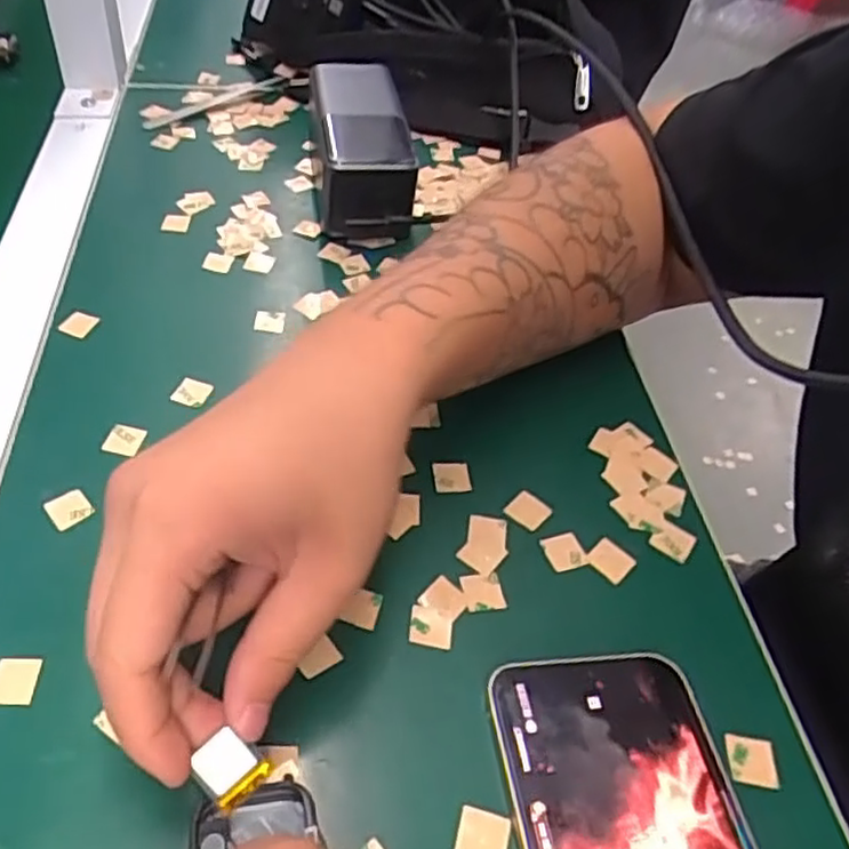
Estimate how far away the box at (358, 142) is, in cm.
46.8
